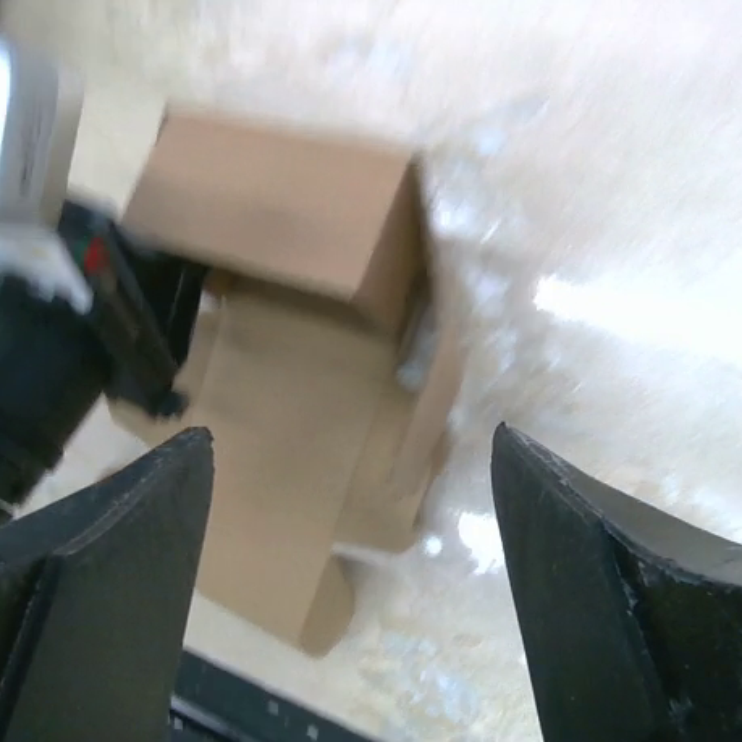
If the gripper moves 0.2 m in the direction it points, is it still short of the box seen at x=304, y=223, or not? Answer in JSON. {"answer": false}
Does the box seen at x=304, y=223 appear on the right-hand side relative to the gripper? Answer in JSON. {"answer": false}
